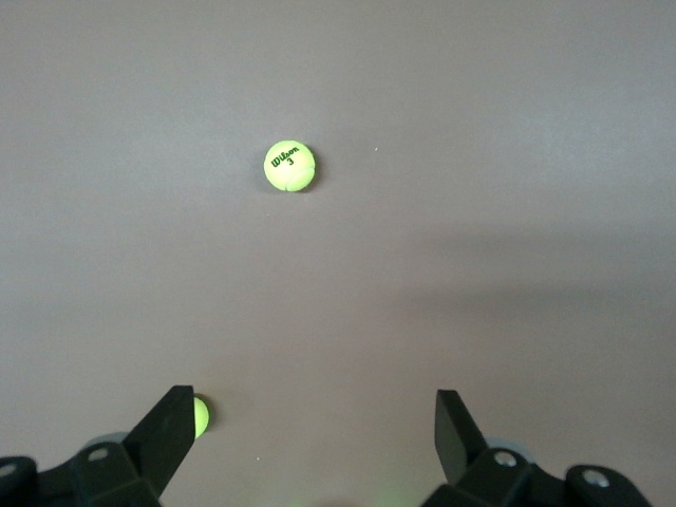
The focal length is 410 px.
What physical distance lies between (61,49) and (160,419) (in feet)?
2.191

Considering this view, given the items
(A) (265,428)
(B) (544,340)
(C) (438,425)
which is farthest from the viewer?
(A) (265,428)

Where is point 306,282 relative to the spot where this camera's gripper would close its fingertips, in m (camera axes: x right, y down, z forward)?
(-0.042, -0.025, 0.458)

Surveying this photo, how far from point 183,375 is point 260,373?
126 mm

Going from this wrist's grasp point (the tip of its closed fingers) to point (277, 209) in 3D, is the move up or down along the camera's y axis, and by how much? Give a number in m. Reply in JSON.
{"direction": "up", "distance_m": 0.134}

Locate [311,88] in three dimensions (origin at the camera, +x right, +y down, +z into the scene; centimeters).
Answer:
(-4.3, -23.9, 57.5)

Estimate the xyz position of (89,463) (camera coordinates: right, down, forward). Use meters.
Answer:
(-0.065, 0.053, 0.104)

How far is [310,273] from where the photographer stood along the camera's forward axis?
62.0cm

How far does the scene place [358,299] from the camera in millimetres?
623

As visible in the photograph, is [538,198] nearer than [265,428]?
Yes

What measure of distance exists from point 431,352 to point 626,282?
1.006ft

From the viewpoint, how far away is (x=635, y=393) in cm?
63.0

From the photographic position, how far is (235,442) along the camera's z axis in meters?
0.674

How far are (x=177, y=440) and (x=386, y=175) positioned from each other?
50.3cm

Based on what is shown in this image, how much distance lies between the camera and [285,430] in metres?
0.665

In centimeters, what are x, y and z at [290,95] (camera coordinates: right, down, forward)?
(-7.1, -23.0, 57.8)

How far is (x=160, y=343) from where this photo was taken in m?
0.650

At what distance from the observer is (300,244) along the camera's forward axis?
613mm

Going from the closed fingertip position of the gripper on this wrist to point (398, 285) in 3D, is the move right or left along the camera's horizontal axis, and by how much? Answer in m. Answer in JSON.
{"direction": "right", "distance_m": 0.097}

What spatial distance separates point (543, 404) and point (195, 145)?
66.2 cm

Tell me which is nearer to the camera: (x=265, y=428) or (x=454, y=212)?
(x=454, y=212)

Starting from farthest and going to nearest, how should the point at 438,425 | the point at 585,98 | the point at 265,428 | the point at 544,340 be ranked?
the point at 265,428, the point at 544,340, the point at 585,98, the point at 438,425

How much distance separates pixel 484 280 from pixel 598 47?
13.88 inches

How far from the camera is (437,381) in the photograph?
640mm

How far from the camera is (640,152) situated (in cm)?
57.1

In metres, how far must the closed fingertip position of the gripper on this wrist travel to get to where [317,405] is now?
0.522

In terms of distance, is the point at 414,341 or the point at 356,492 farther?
the point at 356,492
